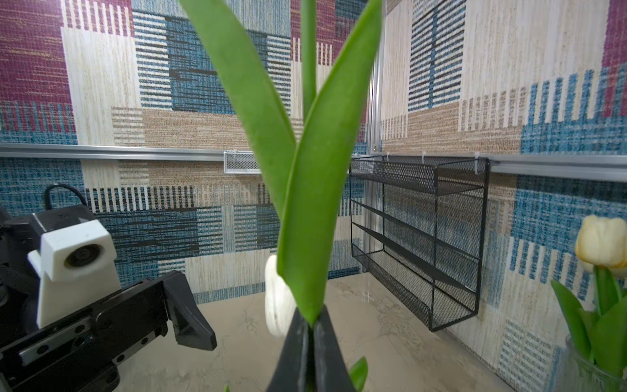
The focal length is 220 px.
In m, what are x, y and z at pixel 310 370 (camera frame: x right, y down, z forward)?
(0.000, 0.052, 0.068)

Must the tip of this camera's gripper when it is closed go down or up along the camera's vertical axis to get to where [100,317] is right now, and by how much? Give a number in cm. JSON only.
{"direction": "down", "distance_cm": 4.4}

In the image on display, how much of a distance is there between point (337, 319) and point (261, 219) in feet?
1.158

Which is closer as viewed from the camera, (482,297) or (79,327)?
(79,327)

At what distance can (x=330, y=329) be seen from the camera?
7.7cm

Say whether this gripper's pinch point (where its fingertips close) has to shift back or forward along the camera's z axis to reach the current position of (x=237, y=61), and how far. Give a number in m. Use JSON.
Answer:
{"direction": "back", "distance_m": 0.021}

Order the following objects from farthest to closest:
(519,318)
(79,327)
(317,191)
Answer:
(519,318)
(79,327)
(317,191)

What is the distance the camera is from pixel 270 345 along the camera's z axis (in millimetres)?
486

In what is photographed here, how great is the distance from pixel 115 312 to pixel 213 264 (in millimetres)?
529

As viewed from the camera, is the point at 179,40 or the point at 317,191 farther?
the point at 179,40

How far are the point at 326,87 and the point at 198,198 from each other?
26.37 inches

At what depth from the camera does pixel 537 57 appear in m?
0.358

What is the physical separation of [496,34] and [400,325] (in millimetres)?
609

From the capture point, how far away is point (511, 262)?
0.418m

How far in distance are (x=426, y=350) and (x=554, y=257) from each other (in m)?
0.289

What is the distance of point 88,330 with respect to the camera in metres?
0.181

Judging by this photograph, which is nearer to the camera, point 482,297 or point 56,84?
point 482,297

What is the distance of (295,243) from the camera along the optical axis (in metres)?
0.077

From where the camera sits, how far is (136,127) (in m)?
0.574

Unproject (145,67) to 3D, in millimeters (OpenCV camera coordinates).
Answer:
(-417, -300, 560)

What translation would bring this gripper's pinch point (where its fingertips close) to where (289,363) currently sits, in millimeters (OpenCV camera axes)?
(-5, -5, -31)

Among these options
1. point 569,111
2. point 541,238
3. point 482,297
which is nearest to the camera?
point 569,111

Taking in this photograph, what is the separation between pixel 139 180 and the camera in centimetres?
59.6

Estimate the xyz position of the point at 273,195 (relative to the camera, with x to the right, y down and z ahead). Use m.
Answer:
(-0.014, 0.001, 0.082)

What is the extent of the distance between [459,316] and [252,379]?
43.2cm

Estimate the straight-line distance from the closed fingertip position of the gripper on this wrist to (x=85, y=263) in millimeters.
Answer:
180

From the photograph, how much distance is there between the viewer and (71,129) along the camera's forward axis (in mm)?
534
